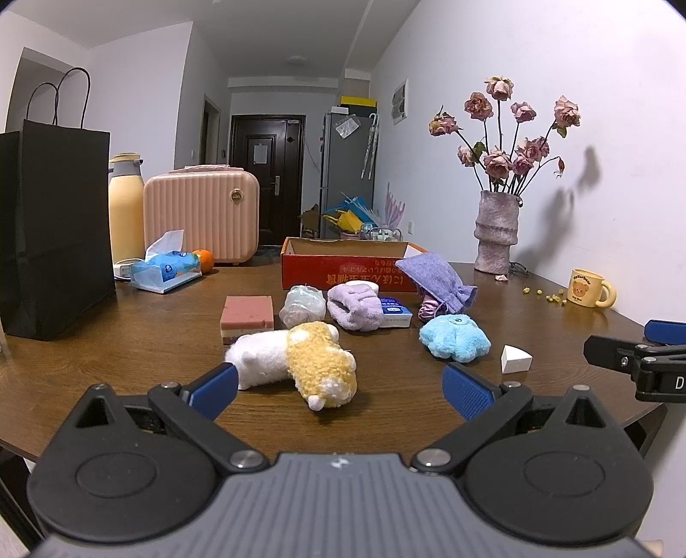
The maximum extent of the purple knit pouch @ (x=427, y=268) is roughly 13.0 cm.
distance from the blue plush @ (x=453, y=336) to the black paper bag @ (x=72, y=272) is roughly 60.5 cm
Between the purple knit pouch @ (x=427, y=268) and the red cardboard box @ (x=322, y=264), the greater distance from the camera belongs to the red cardboard box.
